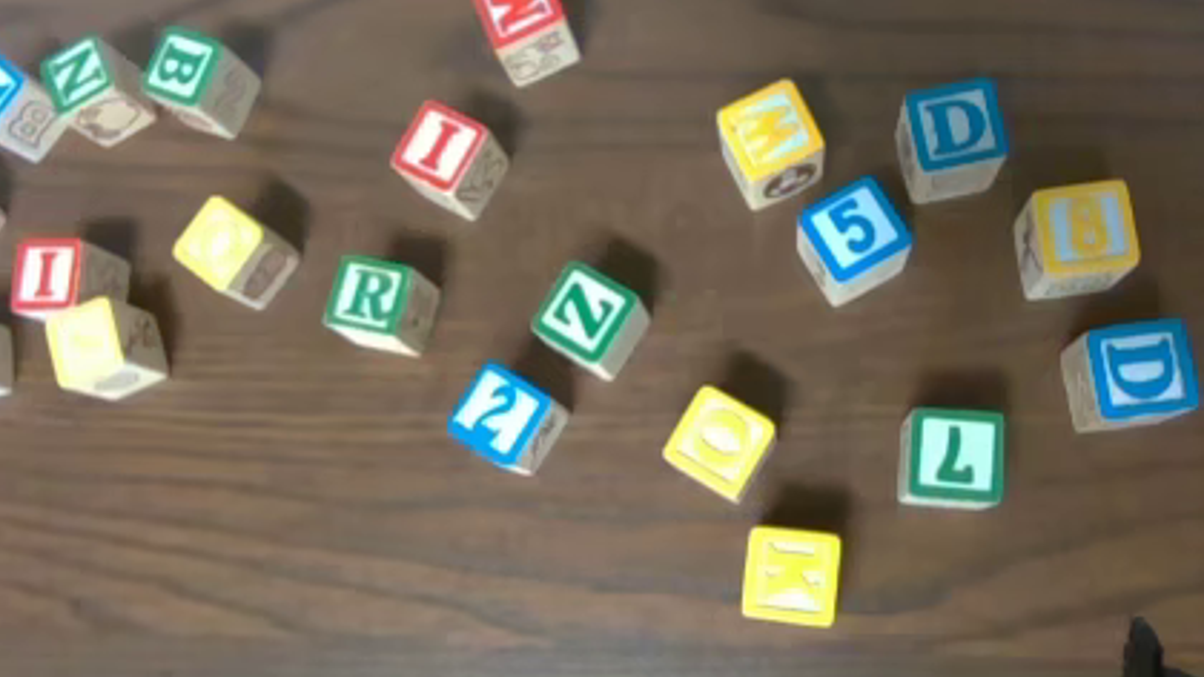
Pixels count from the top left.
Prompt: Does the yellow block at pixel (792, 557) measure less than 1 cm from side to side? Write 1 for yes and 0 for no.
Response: 0

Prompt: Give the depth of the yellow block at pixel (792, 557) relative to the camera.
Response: Approximately 31.1 cm.

